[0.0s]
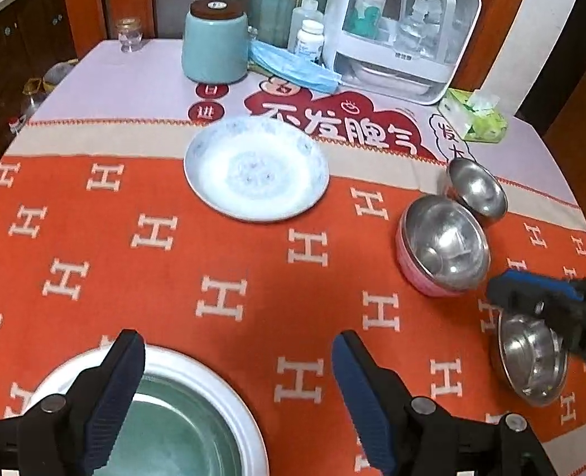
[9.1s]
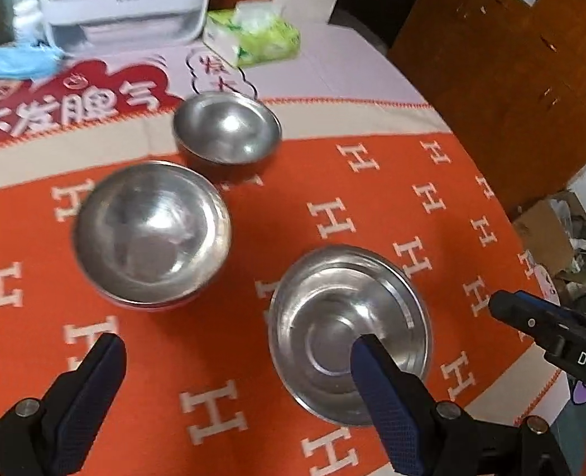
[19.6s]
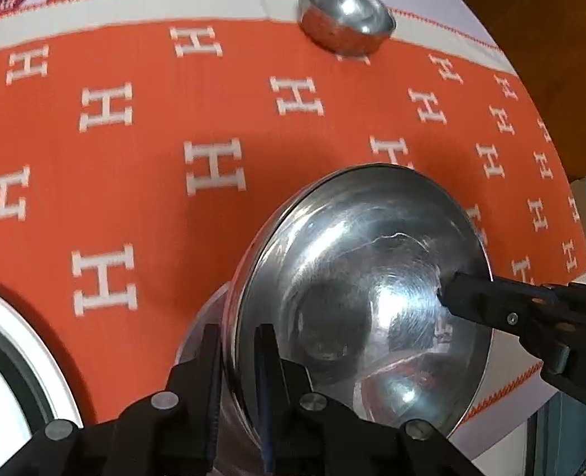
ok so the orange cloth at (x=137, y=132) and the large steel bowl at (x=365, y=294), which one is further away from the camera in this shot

the orange cloth

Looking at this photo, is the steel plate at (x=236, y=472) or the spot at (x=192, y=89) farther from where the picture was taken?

the spot at (x=192, y=89)

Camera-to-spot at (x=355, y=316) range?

approx. 5.9 inches

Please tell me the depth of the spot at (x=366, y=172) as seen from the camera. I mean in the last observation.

approx. 4.9 inches

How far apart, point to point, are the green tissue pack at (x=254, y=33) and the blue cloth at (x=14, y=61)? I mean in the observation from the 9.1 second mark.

approx. 14.3 inches

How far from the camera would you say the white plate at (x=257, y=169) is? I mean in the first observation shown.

approx. 17.0 inches

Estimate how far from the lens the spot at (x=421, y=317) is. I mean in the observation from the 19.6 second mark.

approx. 5.8 inches

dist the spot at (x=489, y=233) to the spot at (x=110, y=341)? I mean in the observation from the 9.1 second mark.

approx. 20.6 inches

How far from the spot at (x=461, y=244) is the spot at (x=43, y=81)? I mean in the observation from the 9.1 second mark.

approx. 24.7 inches

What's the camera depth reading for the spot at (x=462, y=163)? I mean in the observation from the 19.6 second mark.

approx. 14.2 inches

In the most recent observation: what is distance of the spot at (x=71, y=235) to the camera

approx. 8.1 inches

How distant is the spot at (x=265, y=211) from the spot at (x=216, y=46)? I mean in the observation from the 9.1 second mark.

approx. 12.3 inches

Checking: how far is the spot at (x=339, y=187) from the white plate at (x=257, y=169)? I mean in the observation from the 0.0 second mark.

approx. 4.4 inches

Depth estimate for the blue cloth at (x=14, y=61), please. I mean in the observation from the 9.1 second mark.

approx. 12.6 inches

